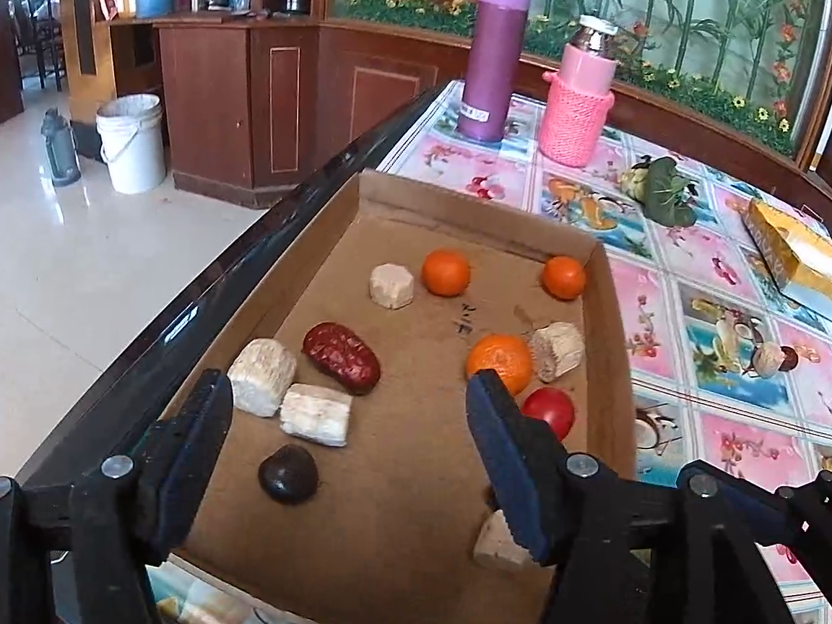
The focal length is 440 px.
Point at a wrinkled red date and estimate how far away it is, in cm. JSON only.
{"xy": [342, 356], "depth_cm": 21.9}
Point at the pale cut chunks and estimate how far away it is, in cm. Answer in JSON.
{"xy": [263, 376], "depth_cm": 19.6}
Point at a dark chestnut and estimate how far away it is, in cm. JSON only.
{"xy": [288, 474], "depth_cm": 17.0}
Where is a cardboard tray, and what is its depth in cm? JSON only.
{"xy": [617, 344], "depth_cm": 22.8}
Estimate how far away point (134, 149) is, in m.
1.658
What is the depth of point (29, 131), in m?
2.354
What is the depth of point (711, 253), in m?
0.375
